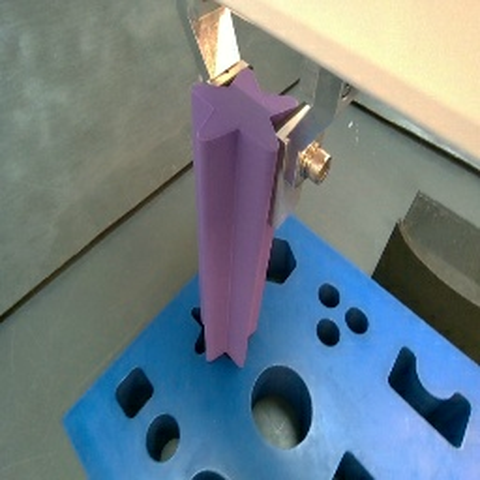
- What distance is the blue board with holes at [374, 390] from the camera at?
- 20.9 cm
